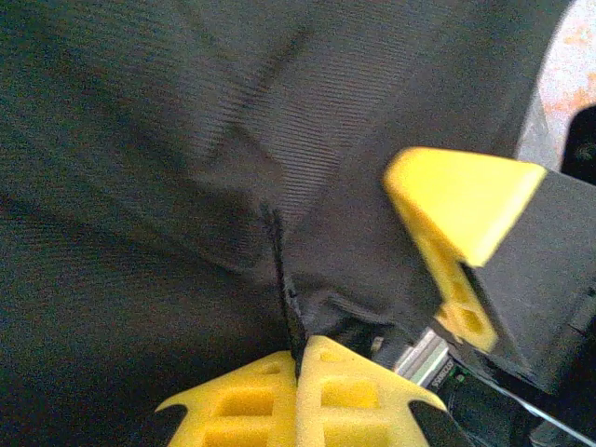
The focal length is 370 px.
More than 9 centimeters between the camera and the spot at [376, 337]? (Y/N) Y
I wonder if the spot at [74, 380] is further away from the camera than the spot at [422, 356]. (Y/N) N
What is the distance between the camera and the spot at [415, 195]? Round it. 10 centimeters
How far is the spot at [290, 418] from me, looking through this camera? Round it. 6 centimeters
How far away does the spot at [530, 302] sit from the point where this was shot? Round it. 9 centimeters
